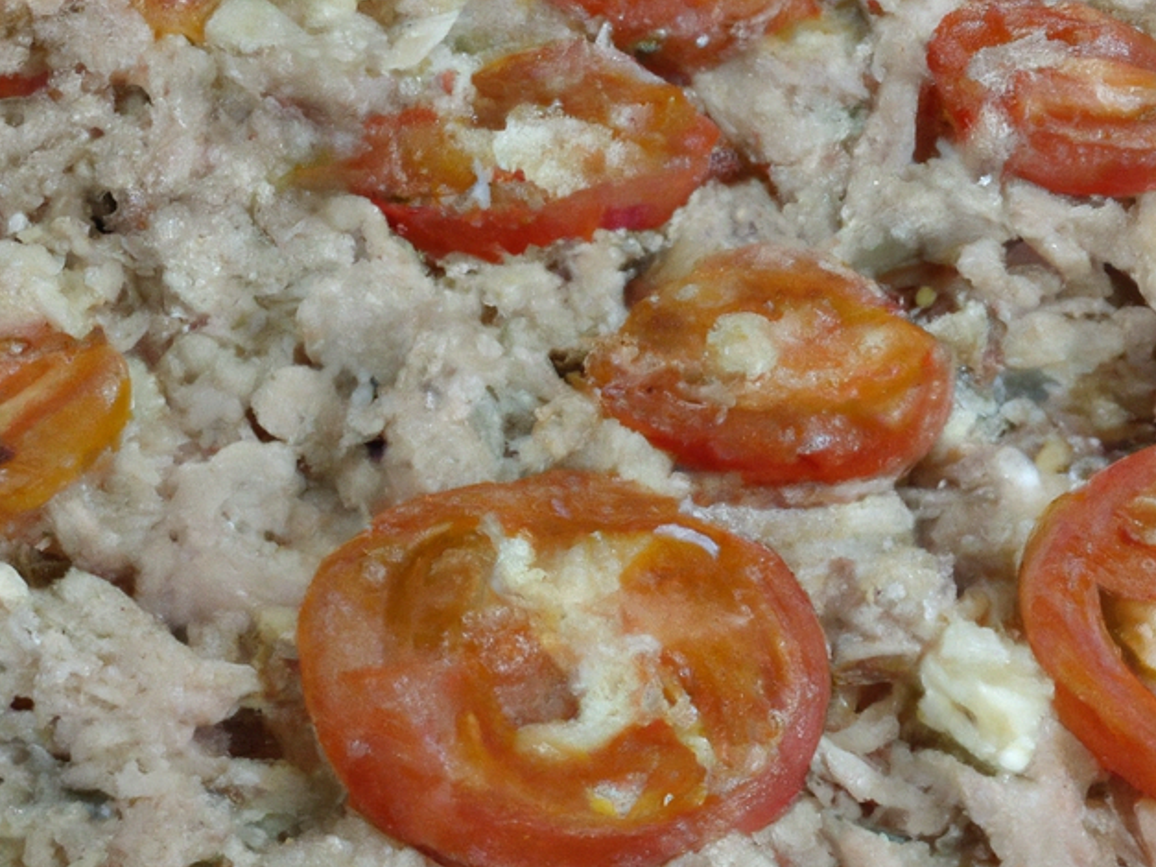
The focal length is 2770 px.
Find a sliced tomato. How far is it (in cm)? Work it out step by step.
Location: (563, 679)
Edges: (301, 655), (826, 698)
Apparent span = sqrt((826 - 301)^2 + (698 - 655)^2) = 527 px
True span: about 5.4 cm
Distance = focal length * true span / apparent span = 2770 * 5.4 / 527 = 28.4 cm
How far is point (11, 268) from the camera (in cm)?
32.7
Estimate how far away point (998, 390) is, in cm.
33.0
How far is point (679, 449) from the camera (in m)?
0.32
